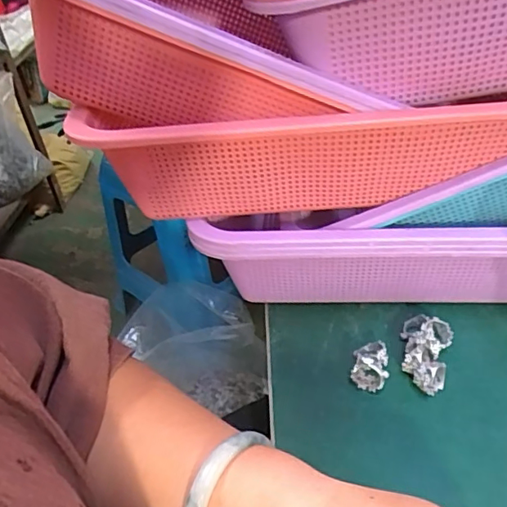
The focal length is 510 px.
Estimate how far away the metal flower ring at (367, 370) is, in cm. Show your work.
Edge pixels: (371, 342), (371, 393)
Actual size: about 3.4 cm
Size in the image = 393 - 342 = 51 px
Depth = focal length * actual size / size in the image = 510 * 3.4 / 51 = 34.0 cm
